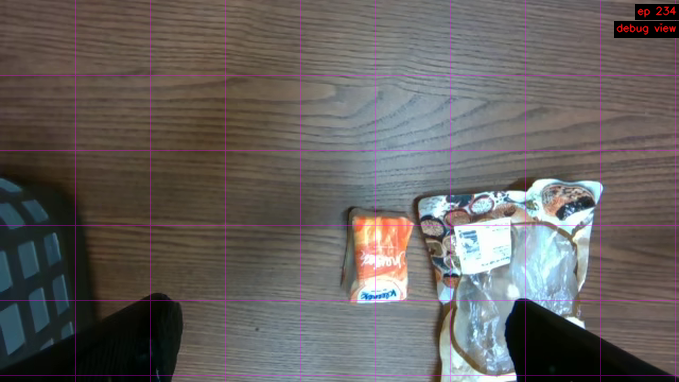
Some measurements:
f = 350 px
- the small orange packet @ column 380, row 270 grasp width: 2.1 inches
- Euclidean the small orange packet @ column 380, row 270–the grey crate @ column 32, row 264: 9.6 inches
